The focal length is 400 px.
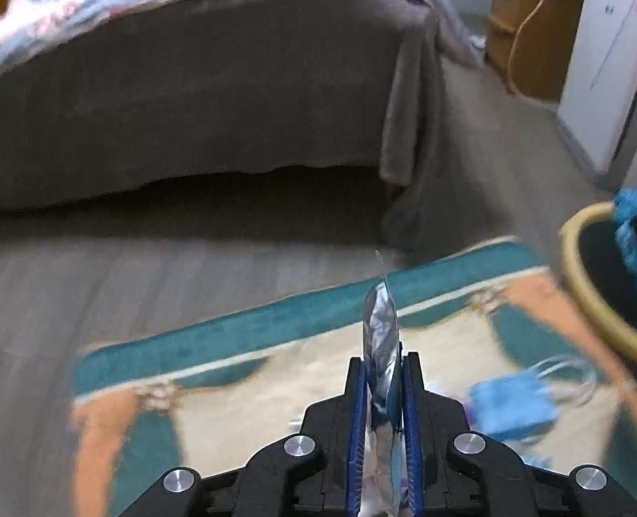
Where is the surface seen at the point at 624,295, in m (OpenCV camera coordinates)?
(0.462, 0.053, 0.467)

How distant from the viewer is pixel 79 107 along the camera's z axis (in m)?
0.698

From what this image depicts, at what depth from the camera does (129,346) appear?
35.5 centimetres

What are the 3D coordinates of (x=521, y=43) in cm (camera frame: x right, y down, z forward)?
(72.2, -82.5, 118.0)

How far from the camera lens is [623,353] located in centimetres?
28.8

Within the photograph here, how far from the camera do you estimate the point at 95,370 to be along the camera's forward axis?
33.9 centimetres

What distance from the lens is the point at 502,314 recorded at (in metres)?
0.346

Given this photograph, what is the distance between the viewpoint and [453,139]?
1066mm

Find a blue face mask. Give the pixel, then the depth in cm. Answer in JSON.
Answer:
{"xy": [514, 403], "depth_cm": 26.1}

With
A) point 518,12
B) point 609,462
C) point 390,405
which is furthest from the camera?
point 518,12

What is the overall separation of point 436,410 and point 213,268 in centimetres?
71.8

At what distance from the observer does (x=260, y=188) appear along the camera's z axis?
93.5 cm

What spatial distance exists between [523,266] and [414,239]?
0.386m

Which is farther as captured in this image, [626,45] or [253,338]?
[626,45]

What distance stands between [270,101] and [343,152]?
16.2 cm

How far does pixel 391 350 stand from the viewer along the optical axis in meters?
0.106

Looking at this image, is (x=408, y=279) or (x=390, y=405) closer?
(x=390, y=405)

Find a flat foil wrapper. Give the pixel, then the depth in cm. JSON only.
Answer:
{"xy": [383, 355], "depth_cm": 10.5}

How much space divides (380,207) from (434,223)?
125 millimetres
